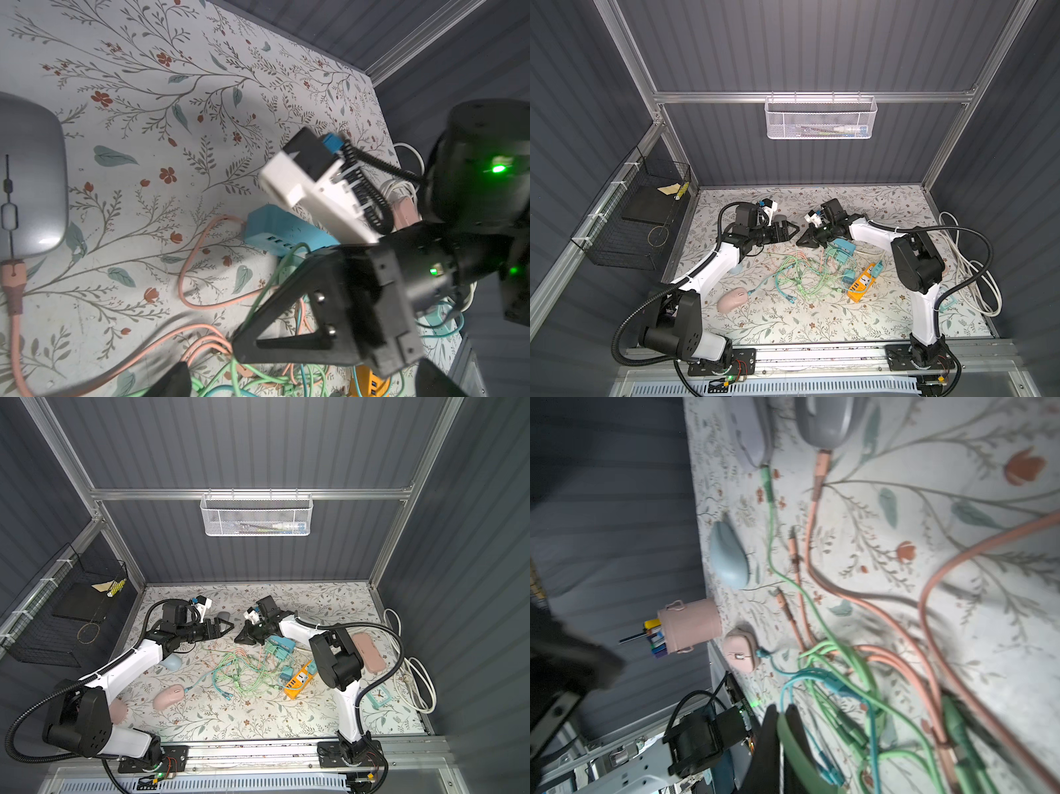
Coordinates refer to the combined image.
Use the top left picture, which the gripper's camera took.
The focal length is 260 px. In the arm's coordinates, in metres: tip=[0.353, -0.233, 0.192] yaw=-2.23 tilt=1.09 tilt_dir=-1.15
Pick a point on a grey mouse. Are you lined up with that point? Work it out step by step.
Grey mouse: pixel (2, 173)
Spot straight below the gripper: (161, 362)
Gap right in the picture ≈ -0.124 m
Gap up in the picture ≈ 0.103 m
Picture right, in the arm's axes = (cos(yaw), sin(yaw)) = (cos(-2.23), sin(-2.23)) = (-0.612, -0.790)
Picture up, in the arm's axes = (-sin(yaw), cos(yaw)) = (0.790, -0.612)
Move = gap right × picture right + gap up × picture up = -0.124 × (-0.612, -0.790) + 0.103 × (0.790, -0.612) = (0.157, 0.035) m
New position = tip + move = (0.353, -0.233) + (0.157, 0.035) = (0.510, -0.198) m
Distance to move = √(0.157² + 0.035²) = 0.161 m
Lined up (within 0.02 m)? 0.161 ≥ 0.02, so no
